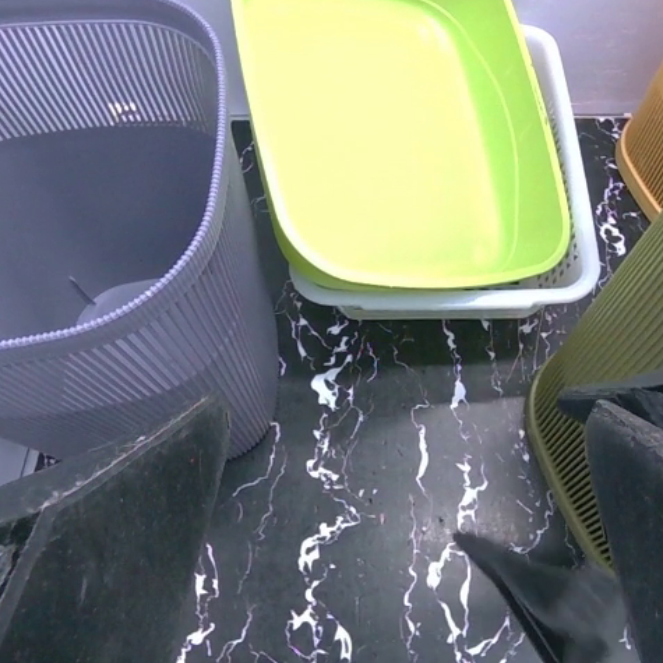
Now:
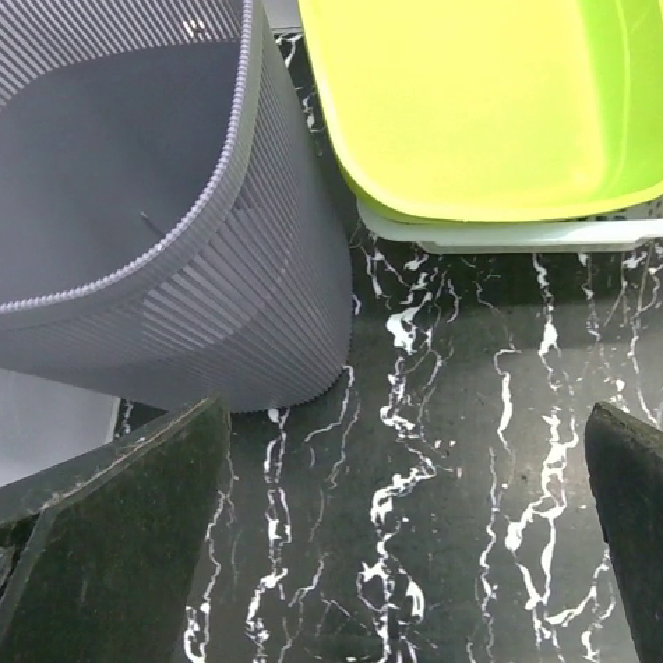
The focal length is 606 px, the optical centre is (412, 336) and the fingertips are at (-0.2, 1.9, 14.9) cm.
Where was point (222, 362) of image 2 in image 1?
[167, 412]
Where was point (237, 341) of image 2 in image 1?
[182, 393]
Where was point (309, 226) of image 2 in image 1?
[251, 292]
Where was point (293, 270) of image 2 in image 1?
[239, 330]
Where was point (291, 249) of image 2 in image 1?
[238, 311]
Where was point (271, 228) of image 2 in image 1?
[226, 291]
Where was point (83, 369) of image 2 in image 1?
[16, 417]
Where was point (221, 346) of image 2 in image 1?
[165, 397]
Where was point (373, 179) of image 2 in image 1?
[313, 249]
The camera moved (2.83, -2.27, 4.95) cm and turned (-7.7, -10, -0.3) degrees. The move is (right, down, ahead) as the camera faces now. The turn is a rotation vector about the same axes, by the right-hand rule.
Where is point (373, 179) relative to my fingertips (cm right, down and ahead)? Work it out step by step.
In image 1: (313, 249)
Lens distortion: small
Without the rotation = (313, 249) rotated by (7.7, 10, 0.3) degrees = (419, 165)
Shift in x = 419 − 373 = 46 px
Pixels from centre = 419 − 412 = 7 px
Depth = (focal length × move right − pixels from centre × move ahead) ÷ shift = (606 × 2.83 − 7 × 4.95) ÷ 46 = (1714.98 − 34.65) ÷ 46 = 1680.33 ÷ 46 = 36.5 cm
Right of the camera = (x − centre x) × depth ÷ focal length = (373 − 412) × 36.5 ÷ 606 = -2.3 cm
Down from the camera = (y − centre y) × depth ÷ focal length = (179 − 336) × 36.5 ÷ 606 = -9.5 cm
Offset = (right, down, depth) − fingertips = (-2.3, -9.5, 36.5) − (-0.2, 1.9, 14.9) = (-2.1, -11.4, 21.6) cm
Is that point where the fingertips would close? no
